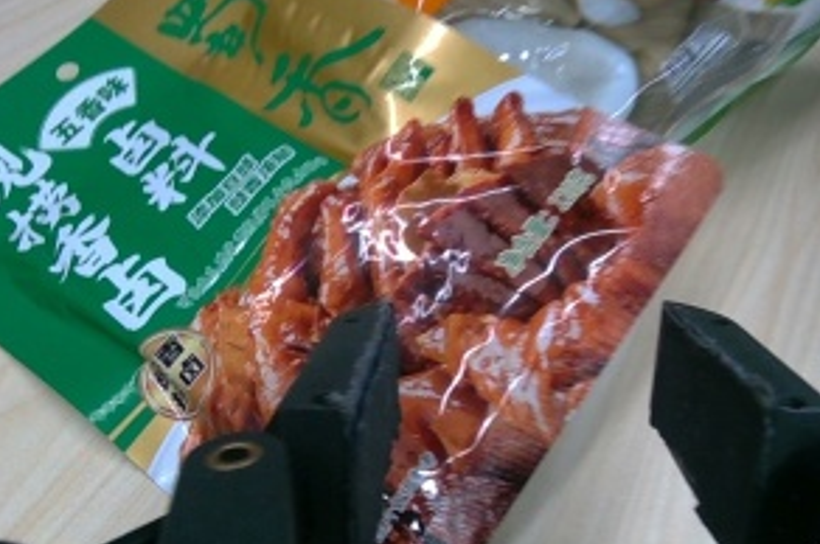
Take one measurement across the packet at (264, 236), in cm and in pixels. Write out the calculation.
Actual size ≈ 15.7 cm
Endpoints: (121, 446), (415, 15)
Apparent size = √((415 − 121)² + (446 − 15)²) = 522 px
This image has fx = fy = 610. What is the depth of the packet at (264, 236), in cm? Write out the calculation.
Distance = focal length × actual size / apparent size = 610 × 15.7 / 522 = 18.3 cm
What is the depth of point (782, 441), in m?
0.071
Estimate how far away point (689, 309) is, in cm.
9.7
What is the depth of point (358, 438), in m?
0.075
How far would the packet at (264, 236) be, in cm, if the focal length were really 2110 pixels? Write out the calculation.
Distance = focal length × actual size / apparent size = 2110 × 15.7 / 522 = 63.5 cm
